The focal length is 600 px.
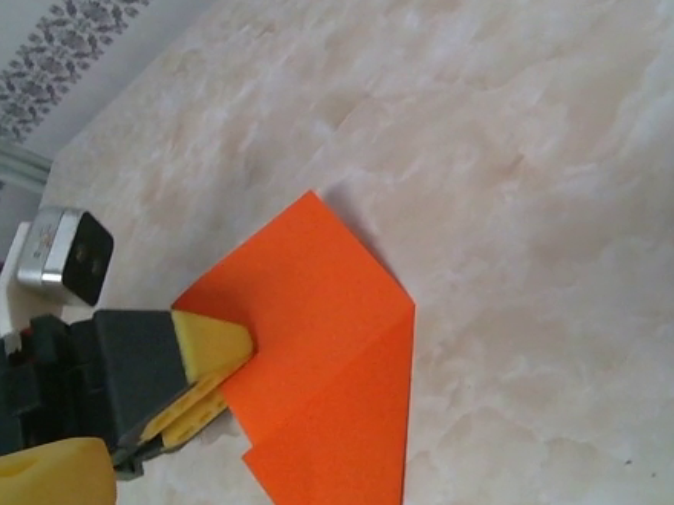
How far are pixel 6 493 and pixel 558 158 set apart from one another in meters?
0.22

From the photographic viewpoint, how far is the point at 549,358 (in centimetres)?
21.2

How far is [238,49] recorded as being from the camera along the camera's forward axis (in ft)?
1.73

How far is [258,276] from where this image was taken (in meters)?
0.32

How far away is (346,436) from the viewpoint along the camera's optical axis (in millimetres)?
259

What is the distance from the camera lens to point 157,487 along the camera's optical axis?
38.1 cm

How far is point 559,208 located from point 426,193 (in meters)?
0.07

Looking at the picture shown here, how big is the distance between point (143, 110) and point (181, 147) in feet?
0.49

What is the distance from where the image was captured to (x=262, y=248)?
0.32 meters

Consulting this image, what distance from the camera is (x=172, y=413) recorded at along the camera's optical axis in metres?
0.28

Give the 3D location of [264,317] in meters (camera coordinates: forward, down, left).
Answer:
(0.304, 0.032, 0.035)

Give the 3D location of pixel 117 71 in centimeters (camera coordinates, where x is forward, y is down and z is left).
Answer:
(75.4, -22.1, 26.6)

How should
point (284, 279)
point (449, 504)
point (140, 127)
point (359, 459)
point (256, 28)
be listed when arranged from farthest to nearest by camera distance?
point (140, 127)
point (256, 28)
point (284, 279)
point (359, 459)
point (449, 504)

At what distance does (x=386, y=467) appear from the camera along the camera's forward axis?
24.6 centimetres

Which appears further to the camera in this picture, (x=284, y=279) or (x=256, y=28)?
(x=256, y=28)

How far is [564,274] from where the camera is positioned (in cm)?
21.8

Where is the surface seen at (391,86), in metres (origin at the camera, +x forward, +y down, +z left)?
(0.341, -0.095, -0.031)

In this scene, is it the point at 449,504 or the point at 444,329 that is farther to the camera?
the point at 444,329

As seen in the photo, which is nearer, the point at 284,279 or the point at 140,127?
the point at 284,279

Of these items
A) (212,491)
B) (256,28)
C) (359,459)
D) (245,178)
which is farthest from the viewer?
(256,28)

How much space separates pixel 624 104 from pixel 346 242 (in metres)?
0.14

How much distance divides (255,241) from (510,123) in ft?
0.48

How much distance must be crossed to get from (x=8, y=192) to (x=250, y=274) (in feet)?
2.44
